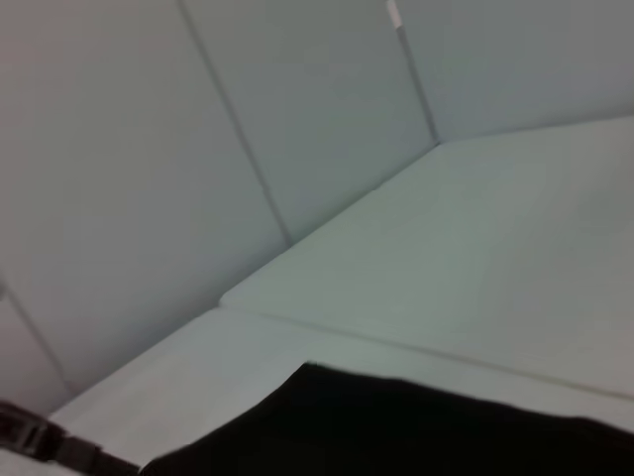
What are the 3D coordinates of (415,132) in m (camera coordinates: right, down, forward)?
(0.178, -0.206, 1.153)

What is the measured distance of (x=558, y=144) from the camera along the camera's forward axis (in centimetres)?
92.5

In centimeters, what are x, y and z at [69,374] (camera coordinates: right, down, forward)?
(-34.4, 18.3, 82.4)

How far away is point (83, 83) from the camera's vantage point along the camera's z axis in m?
0.797

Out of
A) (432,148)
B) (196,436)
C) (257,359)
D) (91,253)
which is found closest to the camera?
(196,436)

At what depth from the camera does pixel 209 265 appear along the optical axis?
3.037ft

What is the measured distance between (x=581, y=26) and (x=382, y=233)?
1.389ft

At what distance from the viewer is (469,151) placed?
3.518 ft

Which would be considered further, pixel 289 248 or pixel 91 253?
pixel 289 248

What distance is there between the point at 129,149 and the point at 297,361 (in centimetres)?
40.8

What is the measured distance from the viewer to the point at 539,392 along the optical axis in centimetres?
44.9

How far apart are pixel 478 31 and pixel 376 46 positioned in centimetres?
17.7

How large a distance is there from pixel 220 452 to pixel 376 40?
79.3cm

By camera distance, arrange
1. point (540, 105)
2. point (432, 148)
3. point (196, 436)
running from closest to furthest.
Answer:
point (196, 436)
point (540, 105)
point (432, 148)

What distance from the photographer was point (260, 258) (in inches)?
38.45

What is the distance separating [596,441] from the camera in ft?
1.269

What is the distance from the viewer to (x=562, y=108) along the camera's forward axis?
38.74 inches

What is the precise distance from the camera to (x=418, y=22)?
3.516ft

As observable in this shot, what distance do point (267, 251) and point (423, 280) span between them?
1.190 feet

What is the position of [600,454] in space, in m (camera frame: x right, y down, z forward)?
(0.172, 0.133, 0.376)

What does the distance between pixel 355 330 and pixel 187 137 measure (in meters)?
0.419

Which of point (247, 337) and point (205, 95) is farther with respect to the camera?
point (205, 95)

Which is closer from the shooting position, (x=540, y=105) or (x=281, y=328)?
(x=281, y=328)
